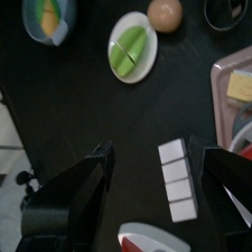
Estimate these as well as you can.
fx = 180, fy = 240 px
Could you tell me whether the white sushi roll @ (179, 182) would fit into a gap 0.8 in wide? No
At what distance from the camera does the orange ball @ (166, 12) appear? Roughly is fine. Tell me briefly. 12 in.
